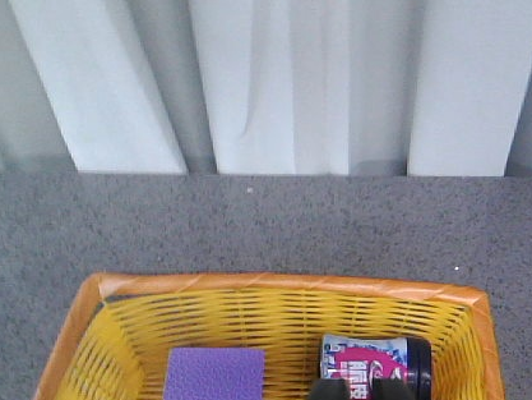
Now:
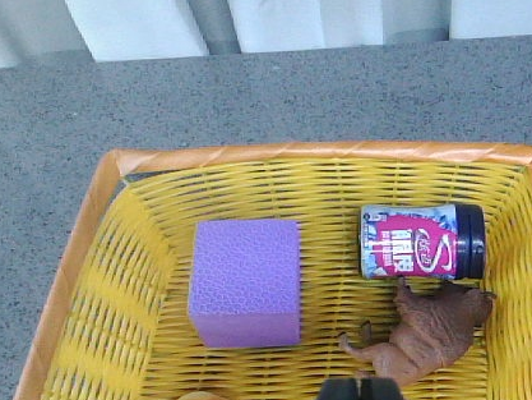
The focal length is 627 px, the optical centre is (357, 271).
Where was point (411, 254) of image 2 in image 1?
[366, 384]
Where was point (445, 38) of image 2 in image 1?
[404, 173]
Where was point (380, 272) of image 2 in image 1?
hidden
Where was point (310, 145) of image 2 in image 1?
[280, 276]
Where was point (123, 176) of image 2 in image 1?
[103, 298]
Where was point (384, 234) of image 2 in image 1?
[342, 364]
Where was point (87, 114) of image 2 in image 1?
[67, 224]
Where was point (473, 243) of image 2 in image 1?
[422, 375]
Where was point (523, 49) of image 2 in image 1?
[471, 188]
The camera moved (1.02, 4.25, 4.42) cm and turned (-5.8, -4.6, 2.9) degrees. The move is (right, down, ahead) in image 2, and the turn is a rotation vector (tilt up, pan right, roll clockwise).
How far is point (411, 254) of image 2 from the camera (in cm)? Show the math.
In image 1: (366, 384)
Lens distortion: small
With the camera's turn undone = (366, 384) rotated by (5.8, 4.6, -2.9) degrees = (420, 318)
Parallax in y = 318 - 254 = 64 px
Pixels from centre = 318 - 271 = 47 px
Depth = (focal length * move down - pixels from centre * move ahead) / parallax = (627 * 4.25 - 47 * 4.42) / 64 = (2664.75 - 207.74) / 64 = 2457.01 / 64 = 38.4 cm
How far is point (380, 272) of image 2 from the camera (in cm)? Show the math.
In image 1: hidden, so can't triangulate
Depth by eye ≈ 39.8 cm
